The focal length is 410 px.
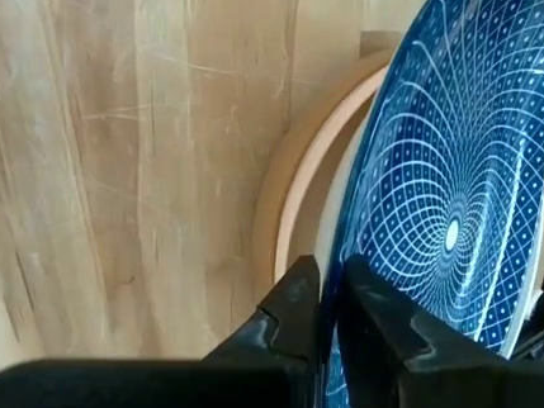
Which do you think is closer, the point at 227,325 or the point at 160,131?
the point at 160,131

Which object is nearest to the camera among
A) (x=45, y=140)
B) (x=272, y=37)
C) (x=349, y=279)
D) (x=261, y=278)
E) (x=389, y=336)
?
(x=389, y=336)

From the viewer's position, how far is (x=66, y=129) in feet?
0.491

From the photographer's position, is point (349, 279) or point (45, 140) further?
point (45, 140)

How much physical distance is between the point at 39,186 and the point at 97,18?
6.3cm

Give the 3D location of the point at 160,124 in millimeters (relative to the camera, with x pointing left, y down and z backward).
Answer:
(44, -32, -166)

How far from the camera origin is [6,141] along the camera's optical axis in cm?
14.2

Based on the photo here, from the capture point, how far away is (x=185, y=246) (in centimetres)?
19.0

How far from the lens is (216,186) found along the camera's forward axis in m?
0.187

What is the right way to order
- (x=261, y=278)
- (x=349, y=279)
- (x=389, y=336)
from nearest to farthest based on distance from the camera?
1. (x=389, y=336)
2. (x=349, y=279)
3. (x=261, y=278)

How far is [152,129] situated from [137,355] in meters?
0.109

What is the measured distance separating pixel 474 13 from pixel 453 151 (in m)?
0.049

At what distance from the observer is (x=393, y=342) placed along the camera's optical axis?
62 mm

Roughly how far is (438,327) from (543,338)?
47.6cm

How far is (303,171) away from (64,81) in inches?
3.66

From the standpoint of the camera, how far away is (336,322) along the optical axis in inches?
3.65

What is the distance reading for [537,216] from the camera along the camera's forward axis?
0.660 ft

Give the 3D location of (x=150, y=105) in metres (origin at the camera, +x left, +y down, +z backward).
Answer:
(0.047, -0.038, -0.161)

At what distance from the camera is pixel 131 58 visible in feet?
0.499

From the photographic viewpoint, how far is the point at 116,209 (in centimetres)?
16.9

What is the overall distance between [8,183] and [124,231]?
0.148 ft

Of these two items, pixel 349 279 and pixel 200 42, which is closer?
pixel 349 279

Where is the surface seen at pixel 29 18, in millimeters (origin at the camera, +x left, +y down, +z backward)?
(77, -59, -133)
